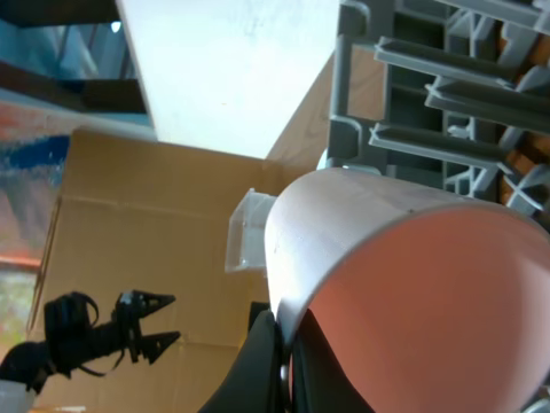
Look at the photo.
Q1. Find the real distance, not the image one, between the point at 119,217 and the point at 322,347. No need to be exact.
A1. ~46 inches.

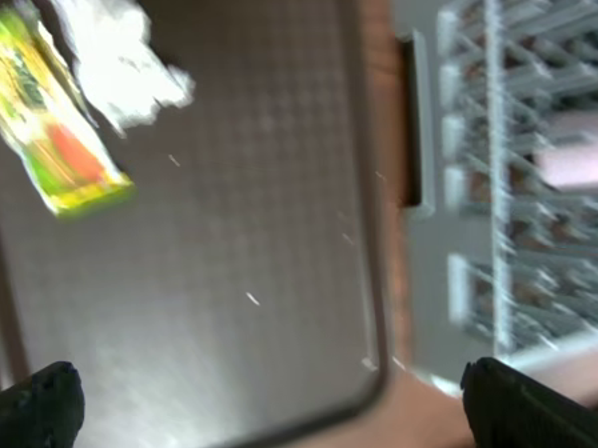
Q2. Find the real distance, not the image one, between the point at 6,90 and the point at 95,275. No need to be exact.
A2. ~5 inches.

